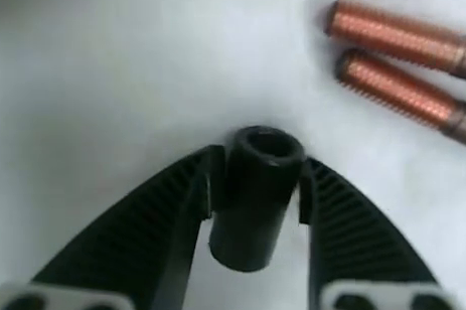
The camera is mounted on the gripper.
would the black sleeve be more than 3.9 cm across -> no
